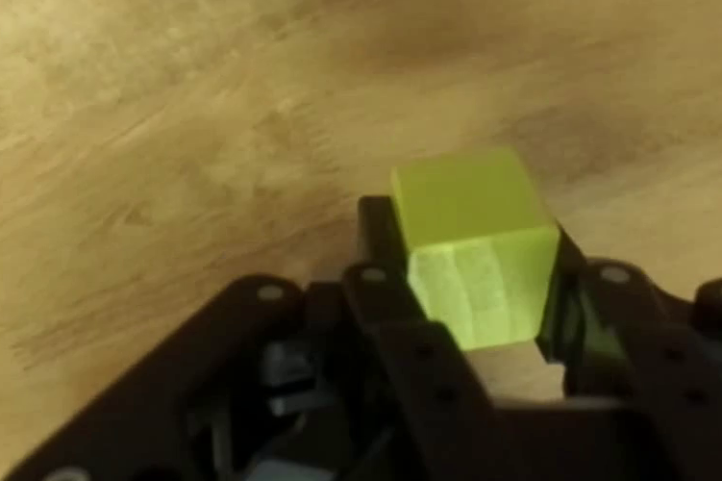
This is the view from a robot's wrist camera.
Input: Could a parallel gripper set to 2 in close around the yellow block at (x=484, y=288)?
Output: yes
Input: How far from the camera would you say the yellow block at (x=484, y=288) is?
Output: approx. 141 mm
